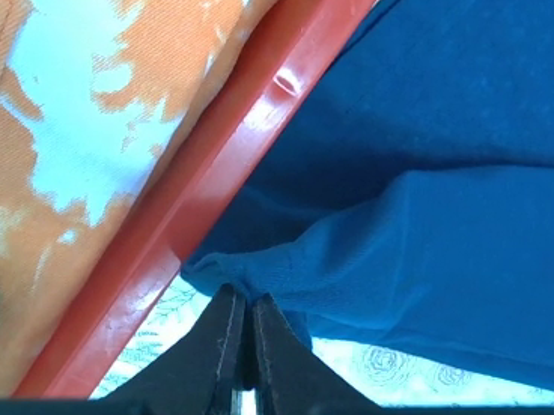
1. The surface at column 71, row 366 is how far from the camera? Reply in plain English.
Seen from the camera, the surface at column 71, row 366 lies at a depth of 176 mm.
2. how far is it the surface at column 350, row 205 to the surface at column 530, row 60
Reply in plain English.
The actual distance between the surface at column 350, row 205 and the surface at column 530, row 60 is close to 107 mm.
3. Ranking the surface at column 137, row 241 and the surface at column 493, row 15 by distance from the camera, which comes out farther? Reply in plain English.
Of the two, the surface at column 137, row 241 and the surface at column 493, row 15, the farther is the surface at column 493, row 15.
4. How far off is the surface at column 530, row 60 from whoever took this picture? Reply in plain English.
Seen from the camera, the surface at column 530, row 60 lies at a depth of 280 mm.
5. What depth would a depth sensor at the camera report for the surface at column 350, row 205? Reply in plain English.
Along the camera's viewing axis, the surface at column 350, row 205 is 275 mm out.
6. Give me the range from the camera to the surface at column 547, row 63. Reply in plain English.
Along the camera's viewing axis, the surface at column 547, row 63 is 283 mm out.
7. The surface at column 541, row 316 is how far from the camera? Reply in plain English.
The depth at the surface at column 541, row 316 is 312 mm.
